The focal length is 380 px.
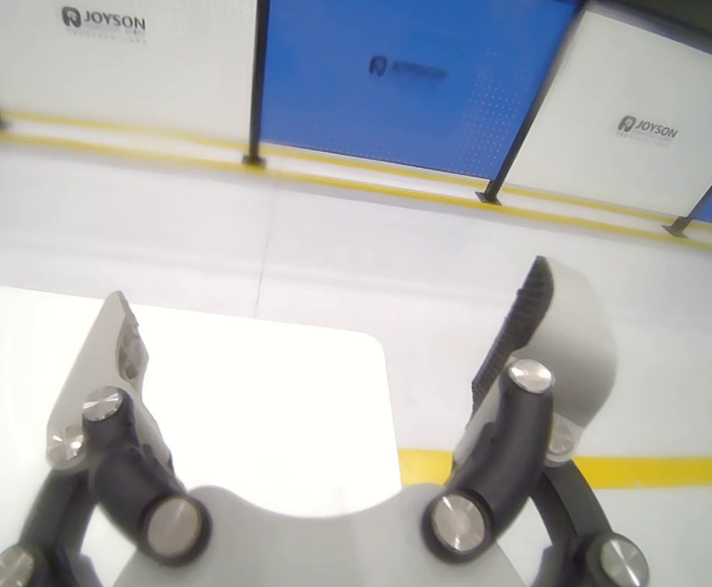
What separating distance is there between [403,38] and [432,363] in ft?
4.937

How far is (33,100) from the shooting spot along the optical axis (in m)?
1.683

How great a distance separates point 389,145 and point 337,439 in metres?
1.971

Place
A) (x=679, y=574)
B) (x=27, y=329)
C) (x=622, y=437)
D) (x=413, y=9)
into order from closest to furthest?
1. (x=27, y=329)
2. (x=679, y=574)
3. (x=622, y=437)
4. (x=413, y=9)

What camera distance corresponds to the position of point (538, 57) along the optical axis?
182.6 cm

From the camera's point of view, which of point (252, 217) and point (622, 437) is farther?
point (252, 217)

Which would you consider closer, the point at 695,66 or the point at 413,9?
the point at 413,9

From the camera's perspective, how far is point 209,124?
6.192ft

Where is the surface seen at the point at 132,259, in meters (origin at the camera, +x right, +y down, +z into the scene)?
(-0.854, -0.131, 1.365)

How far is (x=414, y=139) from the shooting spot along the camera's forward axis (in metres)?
2.069

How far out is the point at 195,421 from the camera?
374 mm

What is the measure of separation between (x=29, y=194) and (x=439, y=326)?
182.9 cm

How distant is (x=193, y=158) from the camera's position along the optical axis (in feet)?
6.185

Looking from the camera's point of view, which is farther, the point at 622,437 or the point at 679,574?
the point at 622,437

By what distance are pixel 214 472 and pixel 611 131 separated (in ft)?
8.748

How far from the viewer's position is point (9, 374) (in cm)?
35.7

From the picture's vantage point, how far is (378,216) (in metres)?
1.909

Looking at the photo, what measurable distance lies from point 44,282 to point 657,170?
10.865 ft

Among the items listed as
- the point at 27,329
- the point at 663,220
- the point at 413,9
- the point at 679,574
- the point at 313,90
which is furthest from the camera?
the point at 663,220

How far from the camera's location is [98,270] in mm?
1296

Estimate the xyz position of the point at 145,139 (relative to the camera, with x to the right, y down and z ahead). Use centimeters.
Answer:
(-112.4, -82.4, 186.1)

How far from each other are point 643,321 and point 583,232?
0.684m

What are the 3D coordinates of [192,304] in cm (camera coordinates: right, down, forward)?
(-58.1, 3.5, 129.4)
